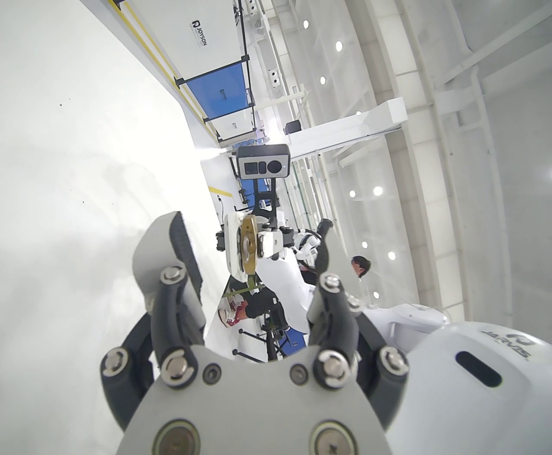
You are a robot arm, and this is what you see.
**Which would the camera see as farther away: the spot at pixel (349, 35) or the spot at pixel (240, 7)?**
the spot at pixel (349, 35)

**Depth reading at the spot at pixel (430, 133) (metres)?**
around 3.08 m

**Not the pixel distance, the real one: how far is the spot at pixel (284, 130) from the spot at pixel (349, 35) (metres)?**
around 2.15 m

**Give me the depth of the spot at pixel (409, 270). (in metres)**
around 3.97 m

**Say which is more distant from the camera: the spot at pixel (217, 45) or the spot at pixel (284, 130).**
the spot at pixel (284, 130)

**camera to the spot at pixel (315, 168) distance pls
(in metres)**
around 5.64 m

